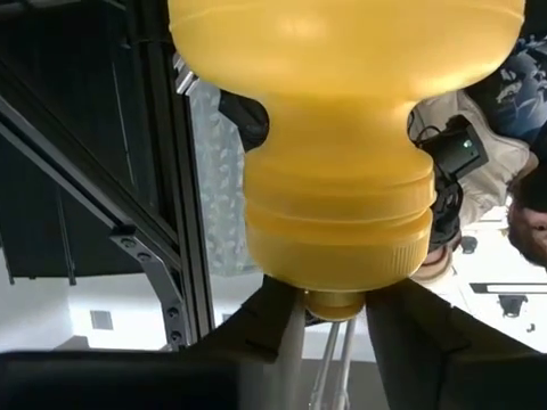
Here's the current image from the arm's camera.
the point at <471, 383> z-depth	5 centimeters
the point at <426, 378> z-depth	6 centimeters
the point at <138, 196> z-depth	23 centimeters
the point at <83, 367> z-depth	4 centimeters
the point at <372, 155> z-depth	8 centimeters
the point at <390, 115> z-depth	8 centimeters
